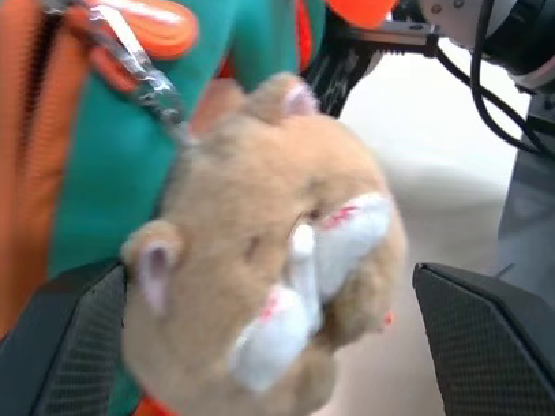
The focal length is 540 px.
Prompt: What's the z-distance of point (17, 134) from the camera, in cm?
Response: The depth is 10.0cm.

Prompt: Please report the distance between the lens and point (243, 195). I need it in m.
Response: Roughly 0.104m.

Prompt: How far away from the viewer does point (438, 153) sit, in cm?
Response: About 40.6cm.

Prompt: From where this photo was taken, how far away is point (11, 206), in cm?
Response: Around 10.4cm.

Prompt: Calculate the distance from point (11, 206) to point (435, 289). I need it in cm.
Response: Best guess: 8.4cm.

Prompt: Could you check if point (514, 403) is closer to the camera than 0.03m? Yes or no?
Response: no

